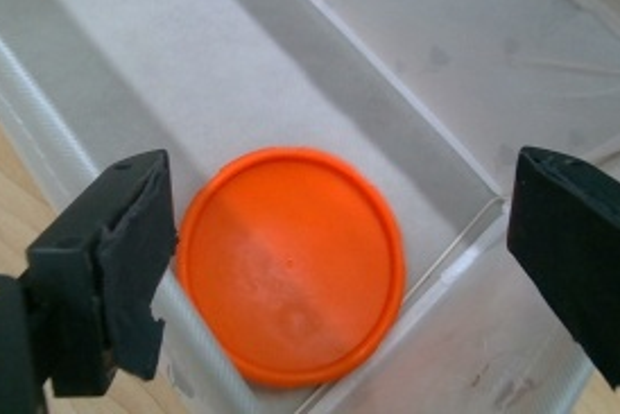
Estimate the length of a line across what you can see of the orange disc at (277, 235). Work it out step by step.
Physical size ≈ 15.2 cm
Endpoints: (229, 163), (362, 362)
Apparent size = √((362 − 229)² + (362 − 163)²) = 239 px
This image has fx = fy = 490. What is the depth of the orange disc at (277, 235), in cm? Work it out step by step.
Depth = focal length × physical size ÷ apparent size = 490 × 15.2 ÷ 239 = 31.2 cm
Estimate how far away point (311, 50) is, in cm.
41.4
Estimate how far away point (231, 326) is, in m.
0.30
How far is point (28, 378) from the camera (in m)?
0.05
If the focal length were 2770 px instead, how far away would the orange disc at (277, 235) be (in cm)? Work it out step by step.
Depth = focal length × physical size ÷ apparent size = 2770 × 15.2 ÷ 239 = 176.2 cm
